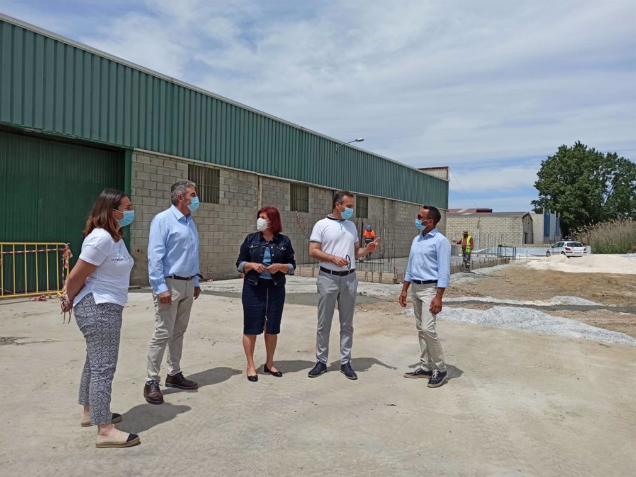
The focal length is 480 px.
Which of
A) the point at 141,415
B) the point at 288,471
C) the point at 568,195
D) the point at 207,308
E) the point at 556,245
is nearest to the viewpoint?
the point at 288,471

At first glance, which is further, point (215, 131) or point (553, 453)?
point (215, 131)

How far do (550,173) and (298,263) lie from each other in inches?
2036

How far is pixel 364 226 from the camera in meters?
24.0

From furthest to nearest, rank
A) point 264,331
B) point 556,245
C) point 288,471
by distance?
point 556,245
point 264,331
point 288,471

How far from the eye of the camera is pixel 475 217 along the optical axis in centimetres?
5519

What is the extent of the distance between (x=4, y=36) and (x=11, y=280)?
5.11 metres

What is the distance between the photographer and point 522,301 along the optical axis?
1205 cm

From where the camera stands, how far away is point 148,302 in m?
10.1

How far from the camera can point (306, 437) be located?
356 centimetres

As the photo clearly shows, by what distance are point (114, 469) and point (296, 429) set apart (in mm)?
1324

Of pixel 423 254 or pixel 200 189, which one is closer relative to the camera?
pixel 423 254

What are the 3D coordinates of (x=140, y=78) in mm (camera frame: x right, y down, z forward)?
(-4684, -4220, 12578)

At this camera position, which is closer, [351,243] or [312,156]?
[351,243]

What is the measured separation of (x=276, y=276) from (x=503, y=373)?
2.84m

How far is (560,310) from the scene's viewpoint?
34.0 ft

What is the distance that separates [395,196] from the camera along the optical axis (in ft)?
89.0

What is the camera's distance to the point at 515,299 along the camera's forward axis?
40.5 ft

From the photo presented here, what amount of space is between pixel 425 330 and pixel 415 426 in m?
1.32

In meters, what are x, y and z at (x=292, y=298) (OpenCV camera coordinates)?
(-0.60, 1.42, 11.25)

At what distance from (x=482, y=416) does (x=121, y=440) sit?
2.89 m

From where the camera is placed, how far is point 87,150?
11891 mm

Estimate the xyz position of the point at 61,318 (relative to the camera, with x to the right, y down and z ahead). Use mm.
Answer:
(-4369, 1356, 8133)
